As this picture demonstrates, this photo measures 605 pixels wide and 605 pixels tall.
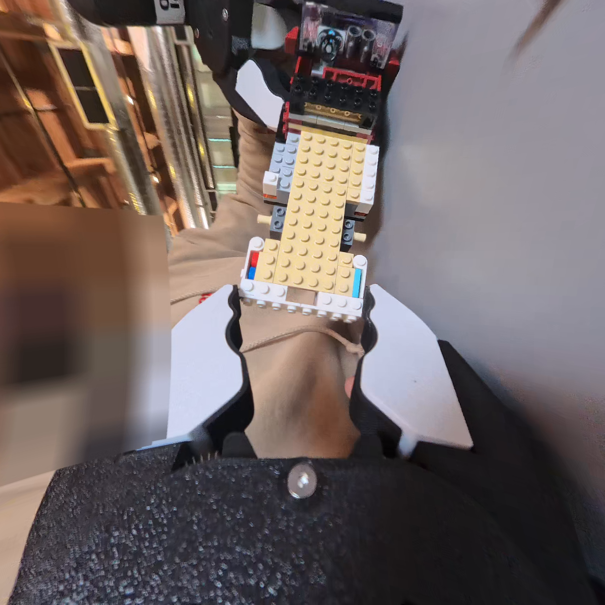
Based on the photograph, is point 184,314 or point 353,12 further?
point 184,314

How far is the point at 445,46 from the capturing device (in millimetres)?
104

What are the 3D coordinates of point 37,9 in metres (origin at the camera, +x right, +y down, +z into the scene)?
(-2.688, -2.976, 2.576)

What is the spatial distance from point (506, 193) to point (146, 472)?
12.0 cm

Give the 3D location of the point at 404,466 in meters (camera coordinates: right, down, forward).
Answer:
(0.021, 0.034, 0.052)

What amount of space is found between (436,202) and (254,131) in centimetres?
30.7

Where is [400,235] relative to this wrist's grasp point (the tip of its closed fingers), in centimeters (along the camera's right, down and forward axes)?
(5.7, -3.0, 0.2)

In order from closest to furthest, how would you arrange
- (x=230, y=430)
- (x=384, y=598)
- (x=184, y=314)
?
(x=384, y=598) < (x=230, y=430) < (x=184, y=314)

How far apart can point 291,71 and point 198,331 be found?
268 millimetres

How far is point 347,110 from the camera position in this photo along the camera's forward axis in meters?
0.139

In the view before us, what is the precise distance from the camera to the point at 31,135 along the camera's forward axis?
271.2 cm

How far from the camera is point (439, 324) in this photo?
0.112m

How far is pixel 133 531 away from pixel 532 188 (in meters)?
0.119

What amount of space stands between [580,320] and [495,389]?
0.113 ft

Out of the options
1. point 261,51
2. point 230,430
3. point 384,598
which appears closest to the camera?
point 384,598

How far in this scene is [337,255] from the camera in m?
0.135

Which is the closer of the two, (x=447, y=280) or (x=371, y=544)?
(x=371, y=544)

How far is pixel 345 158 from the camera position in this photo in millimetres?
146

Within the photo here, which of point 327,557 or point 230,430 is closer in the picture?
point 327,557

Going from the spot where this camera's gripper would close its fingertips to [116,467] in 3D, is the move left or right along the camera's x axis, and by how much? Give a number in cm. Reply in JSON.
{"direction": "left", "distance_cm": 4.0}

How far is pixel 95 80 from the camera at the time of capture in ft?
8.430

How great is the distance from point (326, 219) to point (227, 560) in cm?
13.5

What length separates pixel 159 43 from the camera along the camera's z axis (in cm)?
428.3

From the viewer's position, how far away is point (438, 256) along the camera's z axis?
112mm

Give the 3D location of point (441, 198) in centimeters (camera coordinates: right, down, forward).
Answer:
(5.9, -4.4, 10.8)

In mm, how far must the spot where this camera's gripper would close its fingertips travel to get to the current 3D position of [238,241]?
295

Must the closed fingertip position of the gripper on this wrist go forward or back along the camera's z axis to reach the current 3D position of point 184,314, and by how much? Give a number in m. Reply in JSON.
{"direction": "forward", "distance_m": 0.143}
